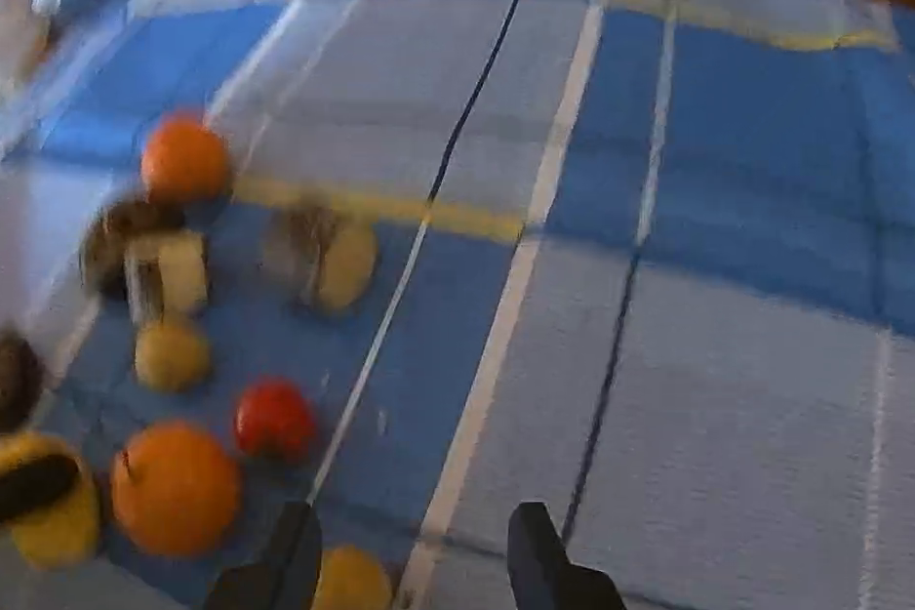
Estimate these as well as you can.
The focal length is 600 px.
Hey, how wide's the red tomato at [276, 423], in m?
0.026 m
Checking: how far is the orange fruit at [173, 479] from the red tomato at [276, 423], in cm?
3.6 cm
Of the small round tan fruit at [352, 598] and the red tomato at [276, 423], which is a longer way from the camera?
The red tomato
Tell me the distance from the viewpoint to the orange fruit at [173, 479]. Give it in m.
0.161 m
